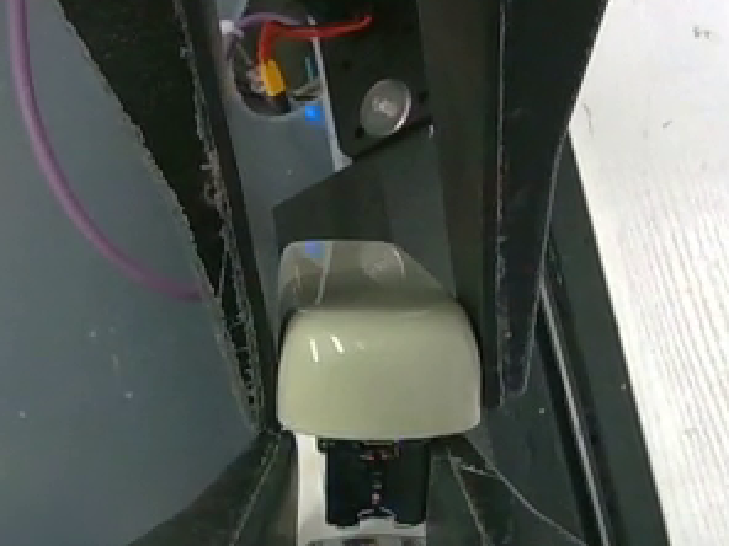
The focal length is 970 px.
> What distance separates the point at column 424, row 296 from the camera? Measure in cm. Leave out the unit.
13.9
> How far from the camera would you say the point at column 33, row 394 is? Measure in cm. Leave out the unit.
64.3
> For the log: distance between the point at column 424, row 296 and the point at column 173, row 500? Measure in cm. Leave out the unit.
43.6
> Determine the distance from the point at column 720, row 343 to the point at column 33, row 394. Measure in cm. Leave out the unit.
45.3
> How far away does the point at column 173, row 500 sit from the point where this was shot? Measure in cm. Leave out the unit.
54.0
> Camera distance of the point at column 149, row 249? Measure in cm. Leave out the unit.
59.3
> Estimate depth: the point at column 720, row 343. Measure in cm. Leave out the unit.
36.8
